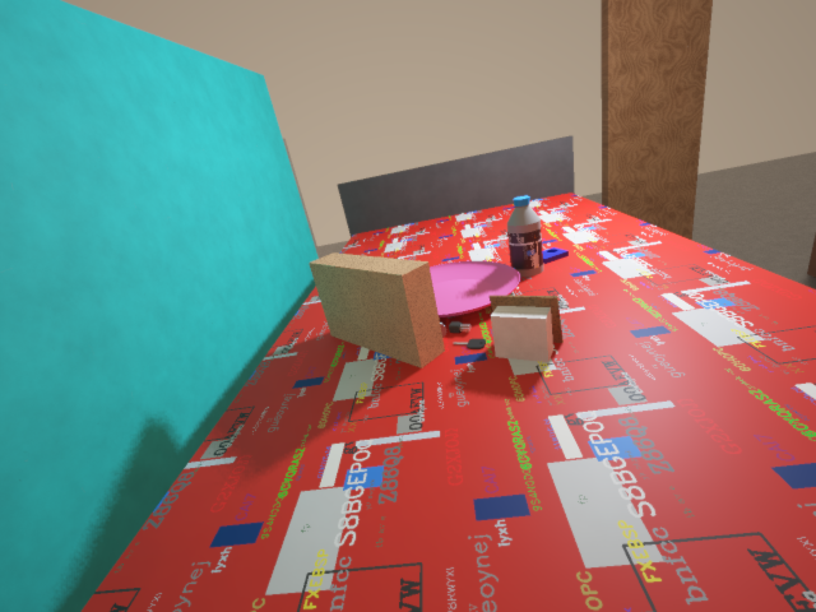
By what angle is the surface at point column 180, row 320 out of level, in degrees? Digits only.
90
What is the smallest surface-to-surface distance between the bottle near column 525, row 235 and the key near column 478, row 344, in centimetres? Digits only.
25.4
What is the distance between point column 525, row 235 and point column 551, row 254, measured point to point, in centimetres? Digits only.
12.4
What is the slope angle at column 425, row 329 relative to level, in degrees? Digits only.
90
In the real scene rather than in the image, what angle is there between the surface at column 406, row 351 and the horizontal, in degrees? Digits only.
90
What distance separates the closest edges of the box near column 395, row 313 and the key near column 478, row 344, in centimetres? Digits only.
2.0
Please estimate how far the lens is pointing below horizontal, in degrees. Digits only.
23
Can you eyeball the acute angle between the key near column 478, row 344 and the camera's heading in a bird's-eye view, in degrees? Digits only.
64
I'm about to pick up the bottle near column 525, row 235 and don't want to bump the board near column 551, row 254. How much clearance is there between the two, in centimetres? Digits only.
1.6
